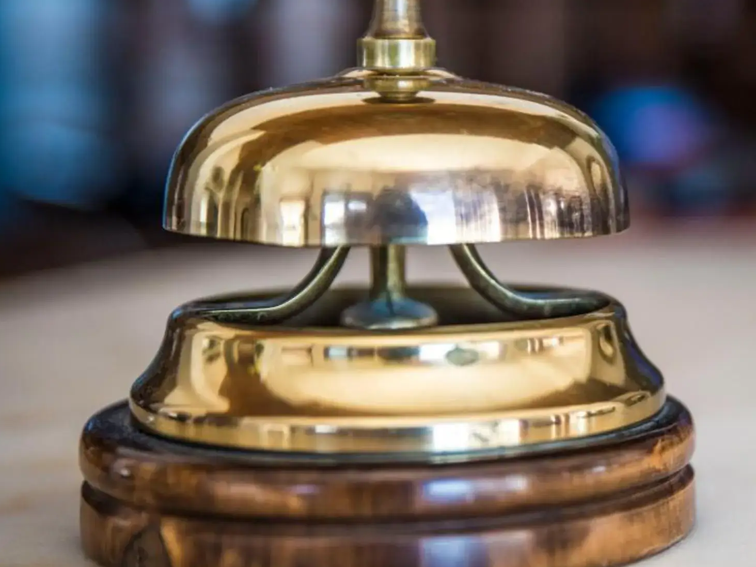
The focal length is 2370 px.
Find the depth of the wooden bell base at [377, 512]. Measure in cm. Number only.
34.6
